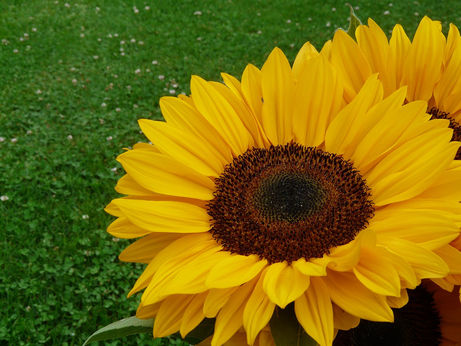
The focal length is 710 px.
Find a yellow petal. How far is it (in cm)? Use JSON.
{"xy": [166, 174], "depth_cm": 41.4}
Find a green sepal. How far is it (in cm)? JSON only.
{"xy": [352, 24], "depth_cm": 44.7}
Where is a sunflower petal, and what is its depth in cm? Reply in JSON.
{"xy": [165, 216], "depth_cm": 39.2}
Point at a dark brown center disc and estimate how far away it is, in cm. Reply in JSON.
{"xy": [288, 203], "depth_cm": 44.9}
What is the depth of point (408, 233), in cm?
35.7
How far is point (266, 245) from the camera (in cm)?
41.8
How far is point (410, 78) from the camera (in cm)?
43.7
